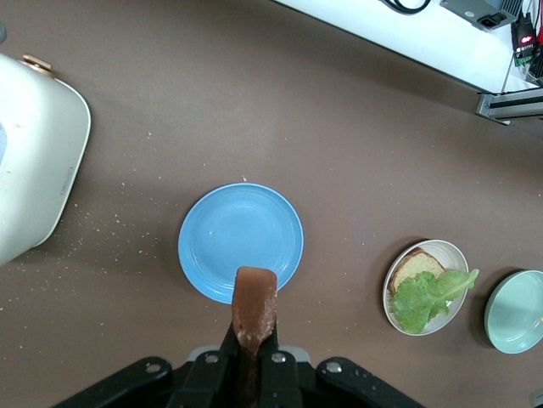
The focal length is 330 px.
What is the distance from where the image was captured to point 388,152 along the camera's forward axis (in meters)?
0.589

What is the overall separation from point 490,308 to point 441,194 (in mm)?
286

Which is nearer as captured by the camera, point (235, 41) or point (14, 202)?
point (14, 202)

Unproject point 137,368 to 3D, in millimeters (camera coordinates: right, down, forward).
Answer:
(-46, 54, 110)

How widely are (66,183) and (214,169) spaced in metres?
0.199

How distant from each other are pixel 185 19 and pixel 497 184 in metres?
0.659

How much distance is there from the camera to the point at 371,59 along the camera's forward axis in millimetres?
550

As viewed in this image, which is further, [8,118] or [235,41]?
[235,41]

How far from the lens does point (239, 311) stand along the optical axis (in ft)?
0.455

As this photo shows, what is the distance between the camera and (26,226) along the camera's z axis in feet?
1.137

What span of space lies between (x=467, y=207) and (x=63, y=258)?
0.724 m

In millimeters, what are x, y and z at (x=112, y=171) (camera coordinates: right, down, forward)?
(-234, -53, 473)

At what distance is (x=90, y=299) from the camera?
49.4 cm

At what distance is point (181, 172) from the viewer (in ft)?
1.639

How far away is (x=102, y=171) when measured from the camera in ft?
1.540

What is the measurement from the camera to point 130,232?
1.622 feet

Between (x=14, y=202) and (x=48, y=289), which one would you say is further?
(x=48, y=289)
